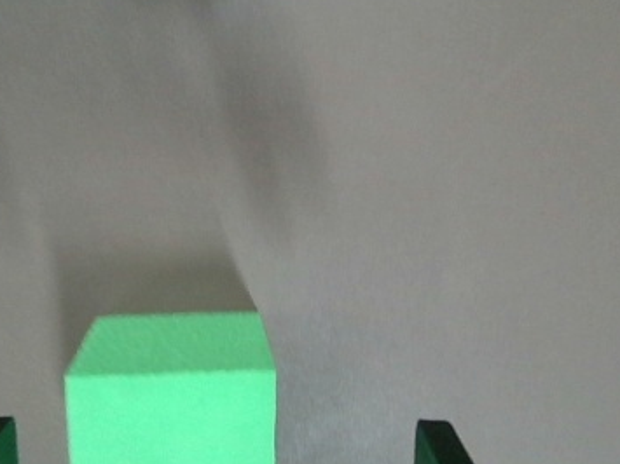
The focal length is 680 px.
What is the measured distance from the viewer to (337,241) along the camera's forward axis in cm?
25.2

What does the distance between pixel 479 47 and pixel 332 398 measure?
0.14 m

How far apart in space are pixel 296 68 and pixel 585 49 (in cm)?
10.9

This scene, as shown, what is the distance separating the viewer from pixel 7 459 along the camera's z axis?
143mm

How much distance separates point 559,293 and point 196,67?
0.16 metres

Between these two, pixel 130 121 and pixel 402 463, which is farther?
pixel 402 463

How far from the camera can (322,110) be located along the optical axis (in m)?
0.24

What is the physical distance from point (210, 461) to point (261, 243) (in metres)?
0.08

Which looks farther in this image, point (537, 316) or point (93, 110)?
point (537, 316)

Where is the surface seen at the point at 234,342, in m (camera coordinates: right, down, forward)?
(-0.024, 0.035, 0.213)

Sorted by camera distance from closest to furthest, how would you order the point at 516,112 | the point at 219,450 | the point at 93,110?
1. the point at 219,450
2. the point at 93,110
3. the point at 516,112

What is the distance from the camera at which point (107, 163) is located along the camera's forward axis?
0.23 meters

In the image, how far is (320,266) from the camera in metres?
0.25

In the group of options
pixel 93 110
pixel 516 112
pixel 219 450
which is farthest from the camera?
pixel 516 112

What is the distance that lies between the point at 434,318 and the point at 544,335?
45 mm

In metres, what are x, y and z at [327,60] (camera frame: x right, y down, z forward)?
(0.006, -0.062, 0.241)

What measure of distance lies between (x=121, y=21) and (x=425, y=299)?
0.15 metres

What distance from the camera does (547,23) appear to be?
252 millimetres

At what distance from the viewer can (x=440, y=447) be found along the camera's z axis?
13.8cm

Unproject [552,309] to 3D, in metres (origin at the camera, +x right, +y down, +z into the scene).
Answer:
(0.093, 0.030, 0.270)

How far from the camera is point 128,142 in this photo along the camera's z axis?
23.4 centimetres

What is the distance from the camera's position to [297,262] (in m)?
0.25

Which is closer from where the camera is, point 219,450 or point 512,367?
point 219,450
